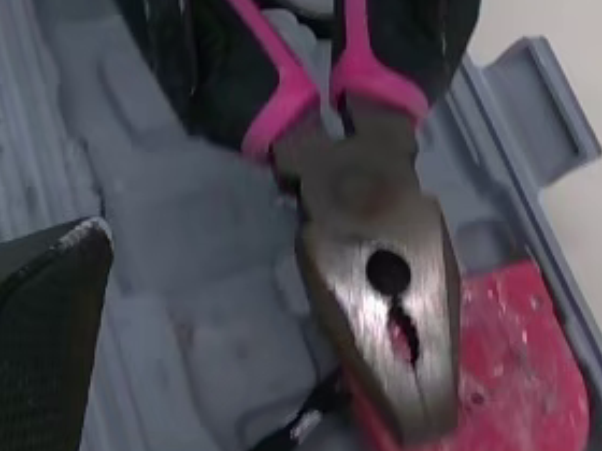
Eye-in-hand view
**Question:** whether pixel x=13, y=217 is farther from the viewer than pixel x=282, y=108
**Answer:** yes

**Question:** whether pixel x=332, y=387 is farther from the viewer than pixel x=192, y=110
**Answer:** yes

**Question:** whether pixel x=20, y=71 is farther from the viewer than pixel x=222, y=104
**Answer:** yes

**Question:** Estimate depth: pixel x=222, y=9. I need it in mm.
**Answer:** around 153mm

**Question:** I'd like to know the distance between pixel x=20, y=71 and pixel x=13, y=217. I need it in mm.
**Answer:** around 43mm

